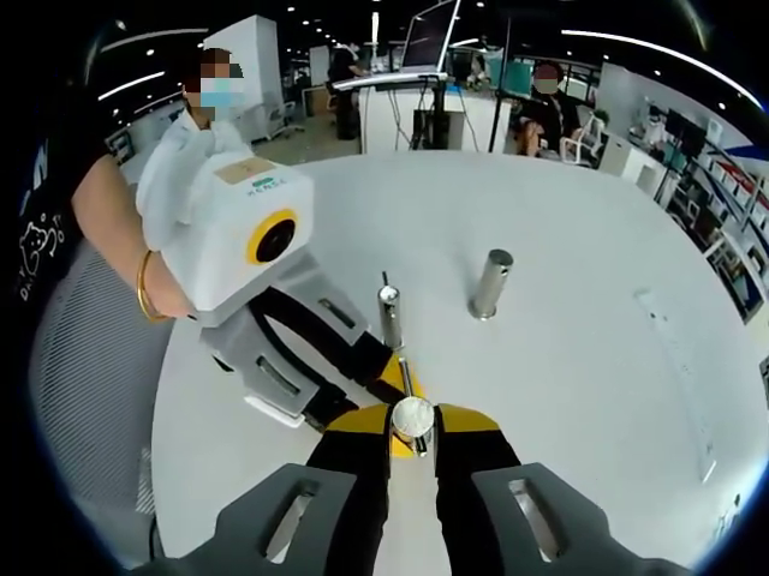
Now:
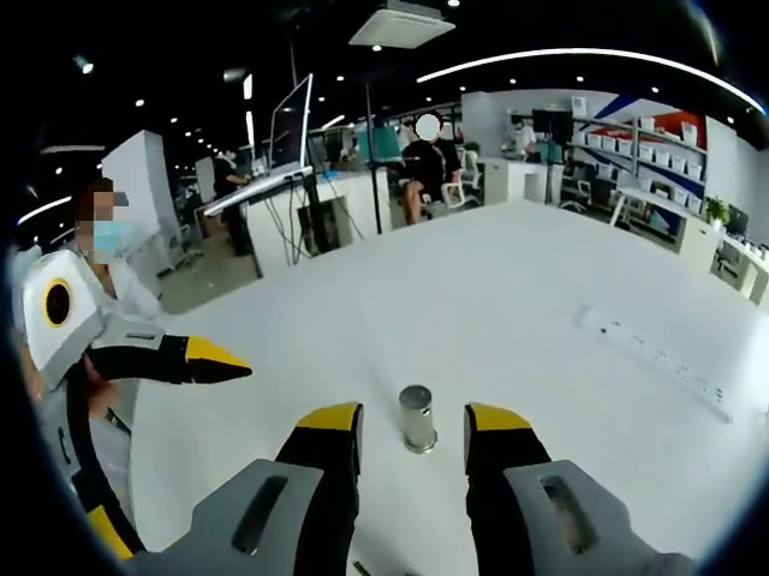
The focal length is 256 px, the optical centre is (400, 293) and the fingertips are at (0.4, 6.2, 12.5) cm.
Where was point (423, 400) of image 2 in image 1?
[505, 261]
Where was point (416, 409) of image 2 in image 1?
[498, 266]
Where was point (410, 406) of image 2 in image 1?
[495, 261]
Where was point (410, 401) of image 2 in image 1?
[496, 257]
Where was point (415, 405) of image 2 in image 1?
[499, 260]
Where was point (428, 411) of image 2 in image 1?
[506, 272]
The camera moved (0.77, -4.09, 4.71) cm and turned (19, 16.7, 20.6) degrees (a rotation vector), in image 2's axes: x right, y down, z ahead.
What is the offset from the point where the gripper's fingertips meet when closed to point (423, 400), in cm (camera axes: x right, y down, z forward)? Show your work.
In image 1: (505, 261)
Lens distortion: too large to triangulate
Depth ≈ 13.7 cm
Right of the camera ≈ 1.4 cm
Down from the camera ≈ 6.2 cm
From the fingertips = (right, down, depth) − fingertips = (1.4, 6.2, 13.7) − (0.4, 6.2, 12.5) = (1.0, 0.0, 1.2) cm
Would closing now pinch that exact spot? maybe
